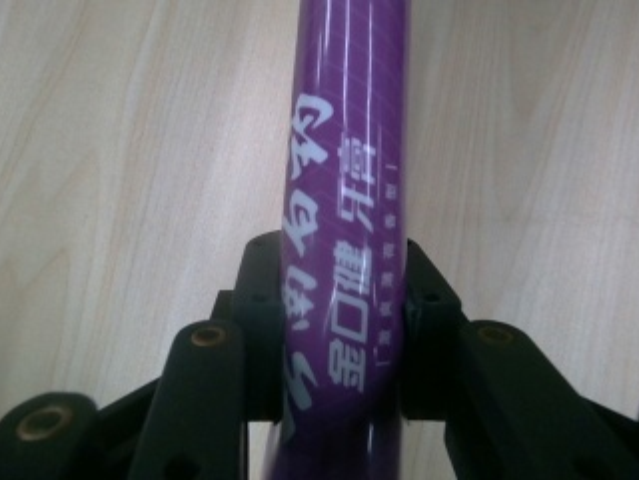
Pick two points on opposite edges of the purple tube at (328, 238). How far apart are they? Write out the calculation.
True size ≈ 2.2 cm
Edge pixels: (282, 237), (404, 241)
Size in pixels = √((404 - 282)² + (241 - 237)²) = 122 px
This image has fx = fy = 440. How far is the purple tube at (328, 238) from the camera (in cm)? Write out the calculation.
Distance = focal length × true size / size in pixels = 440 × 2.2 / 122 = 7.9 cm
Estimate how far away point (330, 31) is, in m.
0.079
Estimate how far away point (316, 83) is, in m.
0.080
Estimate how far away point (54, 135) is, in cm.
17.7
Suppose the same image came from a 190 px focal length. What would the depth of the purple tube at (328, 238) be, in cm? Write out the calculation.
Distance = focal length × true size / size in pixels = 190 × 2.2 / 122 = 3.4 cm
